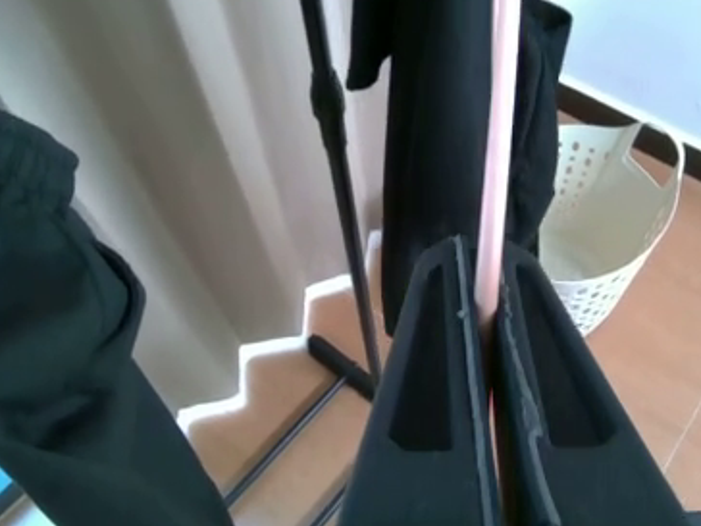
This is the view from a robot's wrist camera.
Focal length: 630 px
### Does the point at [49, 33] lie beyond 2000 mm of the camera?
1) Yes 2) No
2) No

### Estimate how far from the lens the point at [116, 199] is.
1) 356 mm 2) 550 mm 3) 851 mm 4) 230 mm
3) 851 mm

### Between the point at [287, 116] and the point at [623, 363], which is at greater depth?
1) the point at [623, 363] 2) the point at [287, 116]
1) the point at [623, 363]

